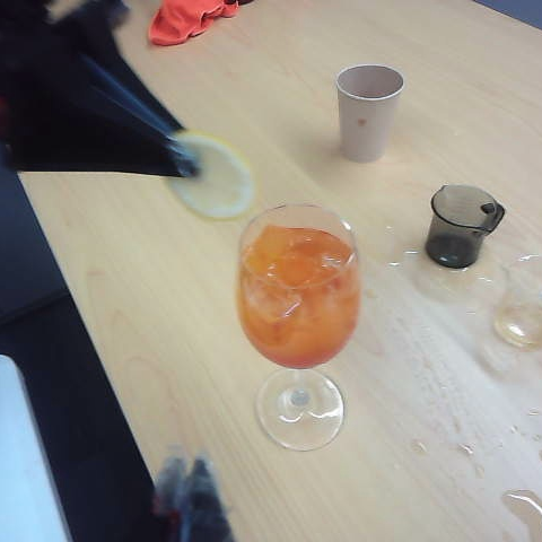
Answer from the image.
If the goblet seen at [298, 296] were moved to exactly where the paper cup seen at [367, 111] is, would it look bigger in the photo?
no
If the camera pans steadily, which direction, right or left, makes the paper cup seen at [367, 111] drop out of view soonest?
left
To make 'the paper cup seen at [367, 111] is ___ the camera than the goblet seen at [298, 296]' false, which would you put in the blank, closer to or farther from?
closer to
